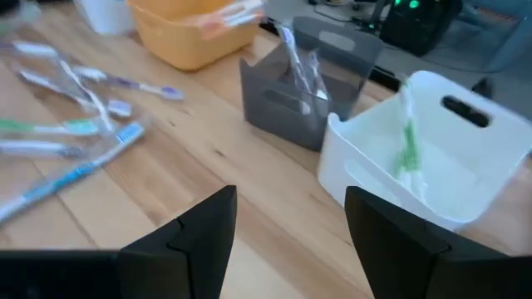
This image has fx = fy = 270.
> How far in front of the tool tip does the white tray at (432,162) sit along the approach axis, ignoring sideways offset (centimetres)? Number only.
21.8
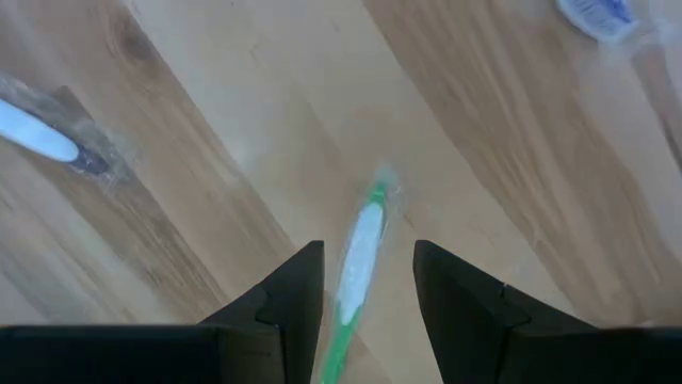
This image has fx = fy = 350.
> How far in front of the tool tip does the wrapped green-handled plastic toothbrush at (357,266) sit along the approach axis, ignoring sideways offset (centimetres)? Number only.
5.0
